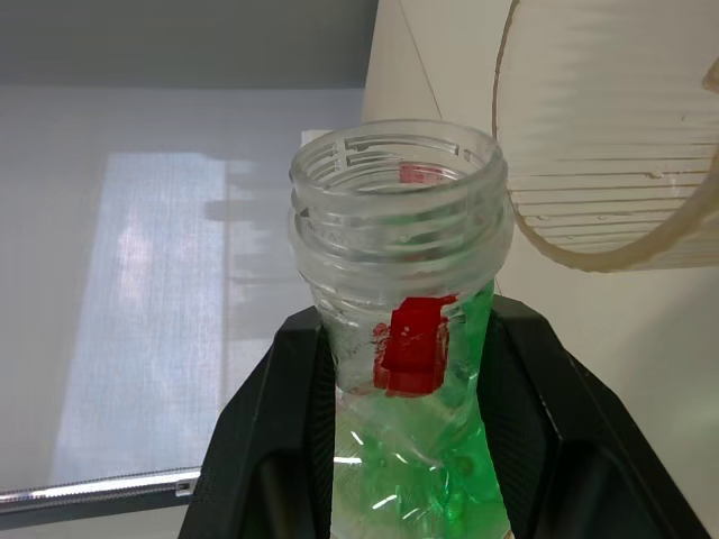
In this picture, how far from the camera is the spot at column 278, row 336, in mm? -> 75 mm.
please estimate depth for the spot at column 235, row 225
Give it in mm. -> 871 mm.
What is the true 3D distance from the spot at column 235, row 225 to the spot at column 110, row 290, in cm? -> 25.3 cm.
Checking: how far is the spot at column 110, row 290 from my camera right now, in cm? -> 79.7 cm.
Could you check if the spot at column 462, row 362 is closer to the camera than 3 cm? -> No.
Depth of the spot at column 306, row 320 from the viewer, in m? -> 0.080 m.
